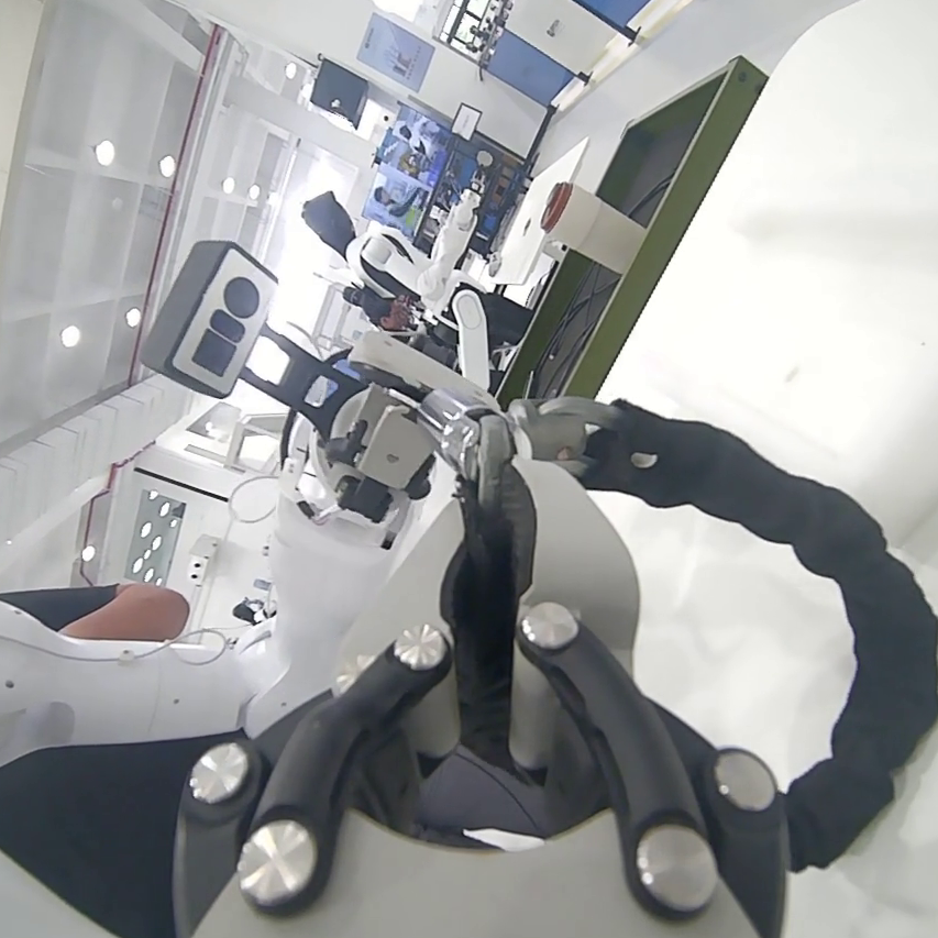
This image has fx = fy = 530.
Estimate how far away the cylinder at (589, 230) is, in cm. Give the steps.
True span ≈ 7.4 cm
Edge pixels: (580, 250), (604, 202)
Span in the image = √((604 - 580)² + (250 - 202)²) = 54 px
Distance = focal length · true span / span in the image = 530 · 7.4 / 54 = 72.6 cm
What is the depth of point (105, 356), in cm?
600.3
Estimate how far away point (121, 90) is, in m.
4.808
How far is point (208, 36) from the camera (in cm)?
541.9
